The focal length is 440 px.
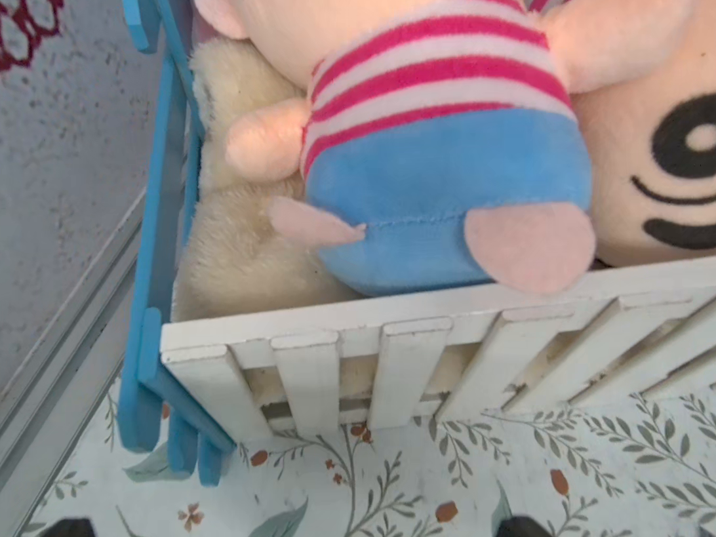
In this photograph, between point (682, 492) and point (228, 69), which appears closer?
point (228, 69)

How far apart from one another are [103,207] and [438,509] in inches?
11.04

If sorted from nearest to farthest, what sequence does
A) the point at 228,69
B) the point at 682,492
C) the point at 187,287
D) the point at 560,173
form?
the point at 560,173
the point at 187,287
the point at 228,69
the point at 682,492

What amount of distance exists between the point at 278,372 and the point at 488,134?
3.59 inches

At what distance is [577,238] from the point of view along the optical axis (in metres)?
0.116

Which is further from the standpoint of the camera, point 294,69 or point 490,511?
point 490,511

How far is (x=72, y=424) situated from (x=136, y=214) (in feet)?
0.519

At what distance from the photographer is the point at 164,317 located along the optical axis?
0.424ft

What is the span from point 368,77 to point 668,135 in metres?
0.087

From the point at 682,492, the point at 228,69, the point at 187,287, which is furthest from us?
the point at 682,492

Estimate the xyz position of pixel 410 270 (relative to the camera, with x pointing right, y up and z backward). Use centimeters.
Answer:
(1.3, -0.1, -12.4)

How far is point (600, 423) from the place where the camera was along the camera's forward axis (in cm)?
21.0

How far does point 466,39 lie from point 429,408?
0.437 ft

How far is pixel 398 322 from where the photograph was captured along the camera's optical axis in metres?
0.120

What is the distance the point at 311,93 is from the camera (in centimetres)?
14.9

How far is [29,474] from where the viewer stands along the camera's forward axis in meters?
0.200

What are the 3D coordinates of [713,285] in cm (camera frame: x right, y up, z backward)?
(9.4, -0.5, -13.0)

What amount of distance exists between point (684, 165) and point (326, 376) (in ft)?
0.389

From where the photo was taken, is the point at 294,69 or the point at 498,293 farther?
the point at 294,69

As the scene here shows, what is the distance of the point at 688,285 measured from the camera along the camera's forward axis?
129 millimetres

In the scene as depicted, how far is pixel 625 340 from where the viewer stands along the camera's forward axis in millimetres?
147

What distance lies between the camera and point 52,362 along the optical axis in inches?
9.47

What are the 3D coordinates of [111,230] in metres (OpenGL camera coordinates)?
(-0.184, 0.026, -0.310)
